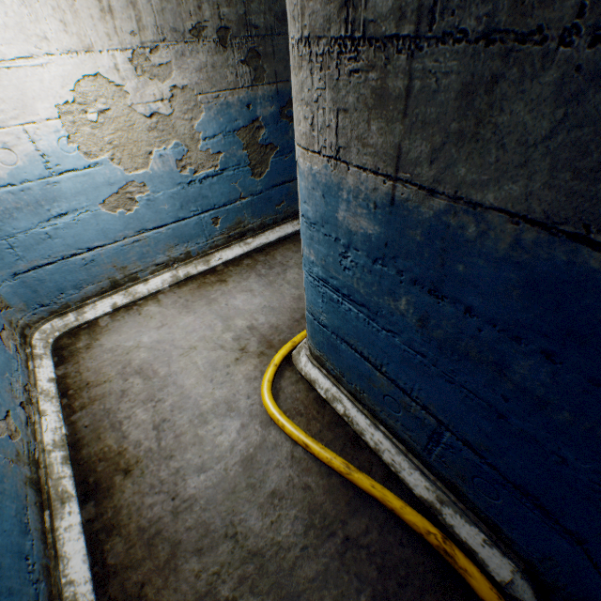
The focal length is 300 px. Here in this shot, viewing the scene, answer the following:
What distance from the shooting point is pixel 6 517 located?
4.31 ft

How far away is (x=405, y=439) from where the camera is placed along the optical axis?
1672 mm

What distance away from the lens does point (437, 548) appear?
1459mm

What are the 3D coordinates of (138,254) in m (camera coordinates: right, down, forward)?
(-1.57, -0.45, 2.92)

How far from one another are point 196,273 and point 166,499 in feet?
7.13

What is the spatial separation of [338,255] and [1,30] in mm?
2412

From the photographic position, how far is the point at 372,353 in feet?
5.06

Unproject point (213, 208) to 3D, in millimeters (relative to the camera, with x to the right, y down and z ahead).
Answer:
(-912, -962, 3156)

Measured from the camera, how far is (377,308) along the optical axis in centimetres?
134

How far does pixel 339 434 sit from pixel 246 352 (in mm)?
990

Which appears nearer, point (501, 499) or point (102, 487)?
point (501, 499)

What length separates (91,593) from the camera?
4.67 ft

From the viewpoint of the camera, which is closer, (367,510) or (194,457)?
(367,510)

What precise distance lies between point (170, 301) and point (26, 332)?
1.15m

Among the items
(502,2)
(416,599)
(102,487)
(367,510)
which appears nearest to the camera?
(502,2)

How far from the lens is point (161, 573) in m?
1.50

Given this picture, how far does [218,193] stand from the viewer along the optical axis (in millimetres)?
3105

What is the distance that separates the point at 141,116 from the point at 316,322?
7.09ft

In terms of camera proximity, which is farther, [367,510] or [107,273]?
[107,273]

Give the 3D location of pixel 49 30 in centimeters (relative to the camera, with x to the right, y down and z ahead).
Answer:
(-157, -169, 188)

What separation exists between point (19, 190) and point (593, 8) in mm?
3037

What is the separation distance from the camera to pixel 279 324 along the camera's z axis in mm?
2723

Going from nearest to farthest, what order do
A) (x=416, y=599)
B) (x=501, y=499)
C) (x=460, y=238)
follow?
1. (x=460, y=238)
2. (x=501, y=499)
3. (x=416, y=599)
